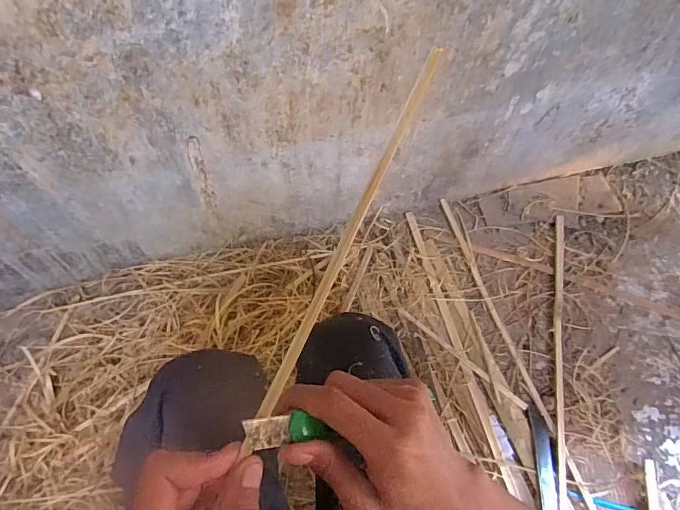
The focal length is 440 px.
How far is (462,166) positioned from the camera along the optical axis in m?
1.084

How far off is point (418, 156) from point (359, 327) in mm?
605

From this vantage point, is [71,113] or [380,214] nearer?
[71,113]

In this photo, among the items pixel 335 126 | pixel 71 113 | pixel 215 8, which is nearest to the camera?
pixel 215 8

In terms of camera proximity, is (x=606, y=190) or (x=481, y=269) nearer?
(x=481, y=269)

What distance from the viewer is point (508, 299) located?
3.440 ft

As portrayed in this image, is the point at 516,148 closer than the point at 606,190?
Yes

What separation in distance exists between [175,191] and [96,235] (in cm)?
20.7

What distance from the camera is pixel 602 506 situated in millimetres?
843

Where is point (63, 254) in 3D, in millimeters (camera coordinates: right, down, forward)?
(-598, -2, 943)

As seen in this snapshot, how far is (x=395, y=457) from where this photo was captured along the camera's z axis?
0.262 meters

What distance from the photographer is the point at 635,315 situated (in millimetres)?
1057

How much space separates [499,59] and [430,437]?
2.547 ft

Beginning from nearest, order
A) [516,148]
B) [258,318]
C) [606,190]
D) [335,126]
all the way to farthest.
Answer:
[335,126] → [258,318] → [516,148] → [606,190]

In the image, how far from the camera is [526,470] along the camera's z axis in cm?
86.2

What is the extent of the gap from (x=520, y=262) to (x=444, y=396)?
40.5cm

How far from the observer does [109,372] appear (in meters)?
0.901

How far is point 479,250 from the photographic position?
113.1 centimetres

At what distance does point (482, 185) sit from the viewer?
117.6 cm

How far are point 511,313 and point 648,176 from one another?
0.664 metres

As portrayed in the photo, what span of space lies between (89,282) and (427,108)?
857mm

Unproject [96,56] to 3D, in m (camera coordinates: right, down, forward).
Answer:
(-0.343, -0.281, 0.616)

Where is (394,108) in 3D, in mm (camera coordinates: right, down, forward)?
(106, -286, 851)
